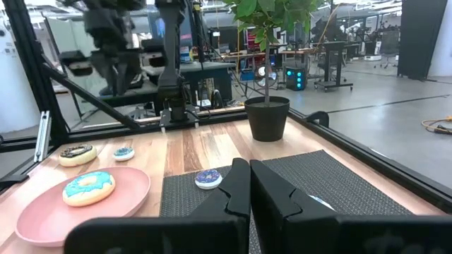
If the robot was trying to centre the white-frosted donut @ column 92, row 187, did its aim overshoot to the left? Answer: no
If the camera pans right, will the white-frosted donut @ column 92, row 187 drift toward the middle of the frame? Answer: no
